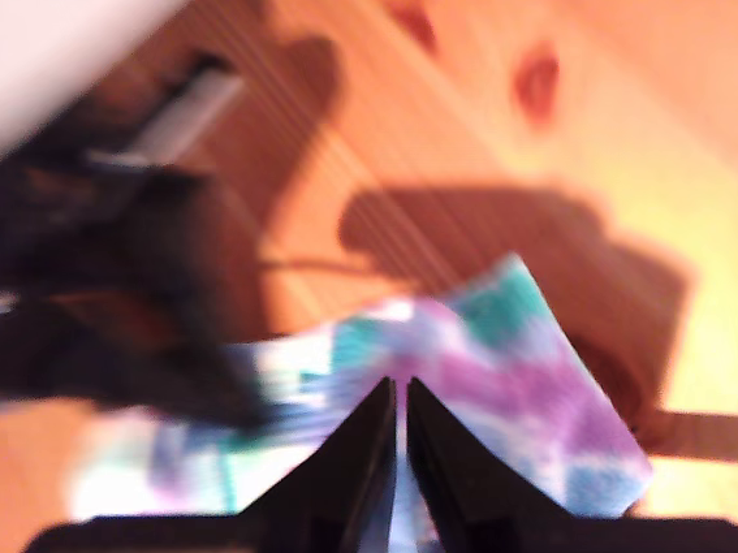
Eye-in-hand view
pixel (628, 375) z-depth ... 194 mm
farther target (pixel (694, 325), pixel (372, 94)) ... pixel (372, 94)
camera range to pixel (538, 215) ... 211 mm
pixel (509, 5) depth estimate ... 228 mm
pixel (538, 215)–pixel (509, 5) distance ... 85 mm
